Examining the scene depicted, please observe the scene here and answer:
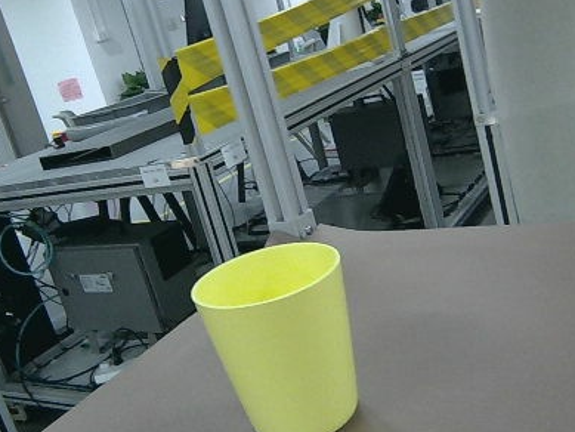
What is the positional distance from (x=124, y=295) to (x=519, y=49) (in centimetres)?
146.8

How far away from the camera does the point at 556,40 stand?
103.0 cm

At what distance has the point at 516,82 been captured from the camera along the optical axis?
1.065 metres

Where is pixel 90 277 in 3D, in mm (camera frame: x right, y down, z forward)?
(-623, 194, 2192)

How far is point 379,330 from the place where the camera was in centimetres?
44.9

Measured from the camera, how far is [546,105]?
106.1 centimetres

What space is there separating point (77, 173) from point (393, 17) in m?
1.253

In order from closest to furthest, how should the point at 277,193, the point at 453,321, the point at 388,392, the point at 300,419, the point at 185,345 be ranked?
1. the point at 300,419
2. the point at 388,392
3. the point at 453,321
4. the point at 185,345
5. the point at 277,193

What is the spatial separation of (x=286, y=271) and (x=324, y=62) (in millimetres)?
1727

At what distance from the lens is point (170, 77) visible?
1438 millimetres

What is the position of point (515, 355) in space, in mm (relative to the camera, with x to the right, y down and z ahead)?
(126, 77, 378)

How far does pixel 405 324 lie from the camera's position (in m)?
0.446

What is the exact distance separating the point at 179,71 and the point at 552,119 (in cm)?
77.0

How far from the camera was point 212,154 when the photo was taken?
1.509m

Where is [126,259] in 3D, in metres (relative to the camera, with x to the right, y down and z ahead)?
(-0.479, 0.129, 2.053)

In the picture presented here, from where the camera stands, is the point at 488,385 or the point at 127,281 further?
the point at 127,281

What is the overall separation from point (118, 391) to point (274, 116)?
0.268 m

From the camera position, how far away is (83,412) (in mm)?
448

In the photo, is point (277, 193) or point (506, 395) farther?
point (277, 193)

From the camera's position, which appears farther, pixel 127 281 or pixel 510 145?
pixel 127 281

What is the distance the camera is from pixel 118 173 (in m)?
1.627

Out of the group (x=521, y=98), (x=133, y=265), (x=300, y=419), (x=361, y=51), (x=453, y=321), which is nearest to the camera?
(x=300, y=419)

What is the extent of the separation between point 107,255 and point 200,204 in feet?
2.290
